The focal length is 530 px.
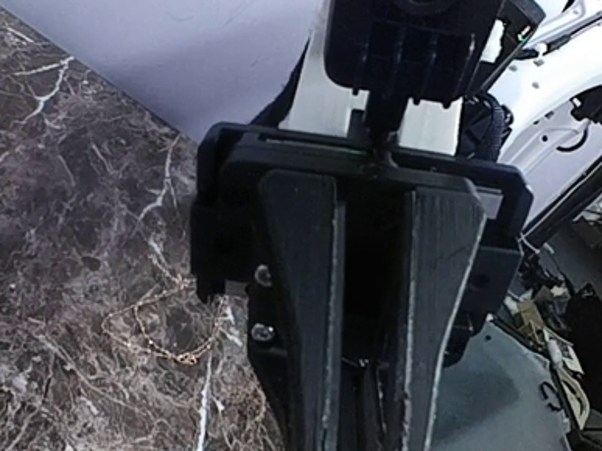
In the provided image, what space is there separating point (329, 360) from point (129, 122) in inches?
22.02

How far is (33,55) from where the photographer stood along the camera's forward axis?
1.828 ft

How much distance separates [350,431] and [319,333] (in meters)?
0.02

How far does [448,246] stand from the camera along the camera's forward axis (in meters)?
0.12

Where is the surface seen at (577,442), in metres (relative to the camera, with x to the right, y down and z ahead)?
(0.454, 0.365, 0.753)

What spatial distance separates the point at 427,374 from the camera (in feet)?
0.34

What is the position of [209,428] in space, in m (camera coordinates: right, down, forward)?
(-0.070, 0.150, 0.375)

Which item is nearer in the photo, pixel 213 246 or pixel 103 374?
pixel 213 246

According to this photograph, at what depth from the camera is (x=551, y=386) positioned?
0.87 m

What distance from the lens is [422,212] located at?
12.8 centimetres

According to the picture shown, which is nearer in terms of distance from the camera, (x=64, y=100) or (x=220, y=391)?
(x=220, y=391)

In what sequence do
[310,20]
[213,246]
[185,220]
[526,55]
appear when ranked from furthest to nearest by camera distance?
[310,20] → [185,220] → [526,55] → [213,246]

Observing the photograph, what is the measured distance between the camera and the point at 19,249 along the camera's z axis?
1.221ft

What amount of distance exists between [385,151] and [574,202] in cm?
71.7

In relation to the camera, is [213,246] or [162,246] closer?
[213,246]

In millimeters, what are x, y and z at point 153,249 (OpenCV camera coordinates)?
(-136, 22, 477)

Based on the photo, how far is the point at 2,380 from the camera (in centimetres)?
29.2

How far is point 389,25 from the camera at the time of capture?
111mm

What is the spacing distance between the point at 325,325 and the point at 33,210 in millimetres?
378

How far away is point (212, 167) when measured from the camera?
0.15 metres

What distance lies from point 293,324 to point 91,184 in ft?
1.39

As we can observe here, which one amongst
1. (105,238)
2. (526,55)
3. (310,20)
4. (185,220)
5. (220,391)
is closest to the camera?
(526,55)

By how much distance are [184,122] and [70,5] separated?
0.24 m
